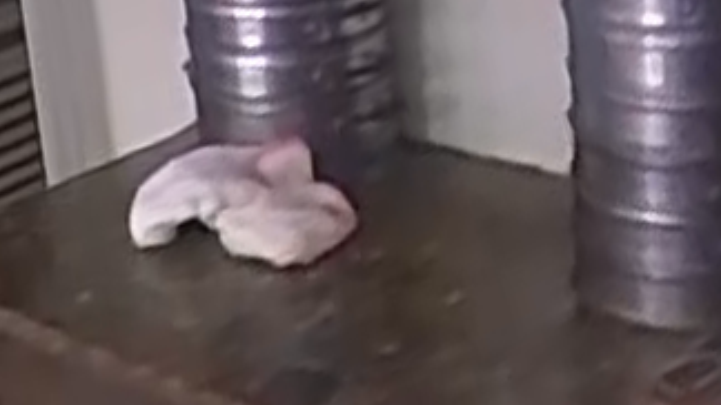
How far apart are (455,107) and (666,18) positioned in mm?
378

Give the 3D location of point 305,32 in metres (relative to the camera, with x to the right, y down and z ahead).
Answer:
(-0.045, -0.140, 1.422)

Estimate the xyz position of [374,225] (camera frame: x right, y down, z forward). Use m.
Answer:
(0.011, 0.019, 1.395)

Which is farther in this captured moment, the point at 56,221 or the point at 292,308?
the point at 56,221

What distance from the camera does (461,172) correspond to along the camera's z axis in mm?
1464

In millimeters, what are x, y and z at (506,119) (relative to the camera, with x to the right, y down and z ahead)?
(121, -70, 1454)

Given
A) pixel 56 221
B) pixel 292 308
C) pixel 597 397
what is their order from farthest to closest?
pixel 56 221 → pixel 292 308 → pixel 597 397

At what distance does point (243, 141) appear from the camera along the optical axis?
1452mm

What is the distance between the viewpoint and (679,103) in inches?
45.46

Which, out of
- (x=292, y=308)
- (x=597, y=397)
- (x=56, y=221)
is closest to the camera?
(x=597, y=397)

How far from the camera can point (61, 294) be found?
1365mm

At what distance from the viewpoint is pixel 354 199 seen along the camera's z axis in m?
1.460

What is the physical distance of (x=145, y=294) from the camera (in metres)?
1.314

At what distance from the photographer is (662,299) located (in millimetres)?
1216

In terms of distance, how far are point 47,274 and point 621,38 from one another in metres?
0.491

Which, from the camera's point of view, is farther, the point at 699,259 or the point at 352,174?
the point at 352,174

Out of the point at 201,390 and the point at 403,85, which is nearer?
the point at 201,390

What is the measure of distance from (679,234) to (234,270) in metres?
0.345

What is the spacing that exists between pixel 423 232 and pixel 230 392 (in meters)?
0.265

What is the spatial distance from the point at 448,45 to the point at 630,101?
1.047ft

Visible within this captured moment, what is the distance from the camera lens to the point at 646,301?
48.18 inches

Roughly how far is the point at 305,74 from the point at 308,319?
26.0 centimetres

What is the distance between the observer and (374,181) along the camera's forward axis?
146.8cm
